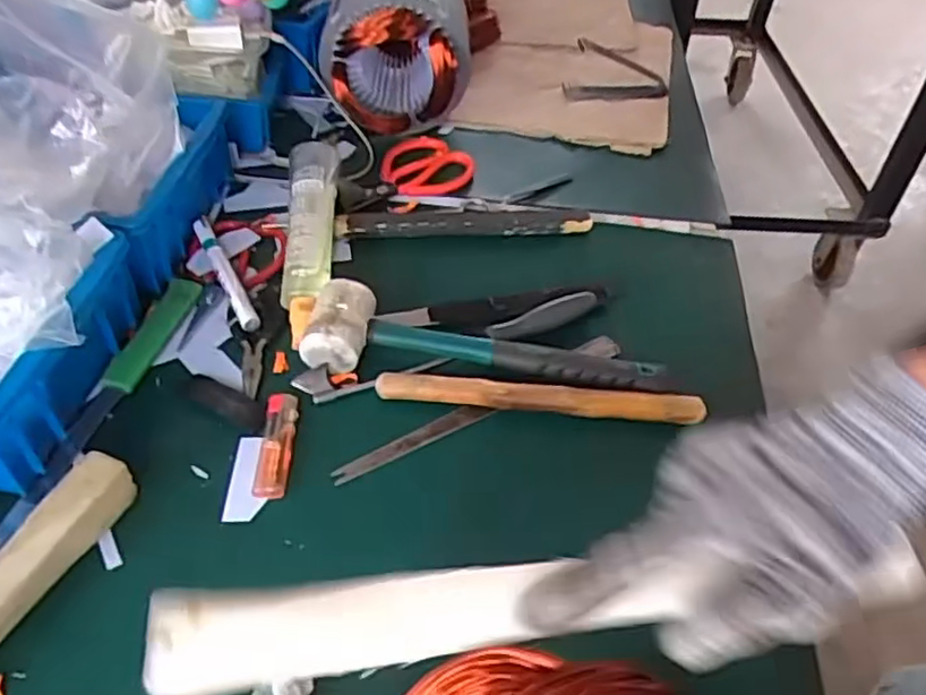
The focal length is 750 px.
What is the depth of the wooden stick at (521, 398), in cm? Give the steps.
Edges: (374, 383), (707, 411)
Physical span across the line of sight ≈ 25.7 cm
Span in pixels = sqrt((707 - 374)^2 + (411 - 383)^2) = 334 px
Depth = focal length * physical span / span in pixels = 750 * 25.7 / 334 = 57.7 cm
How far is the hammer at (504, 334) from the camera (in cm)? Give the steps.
Edges: (300, 346), (664, 368)
Physical span across the line of sight ≈ 28.4 cm
Span in pixels = sqrt((664 - 300)^2 + (368 - 346)^2) = 365 px
Depth = focal length * physical span / span in pixels = 750 * 28.4 / 365 = 58.4 cm
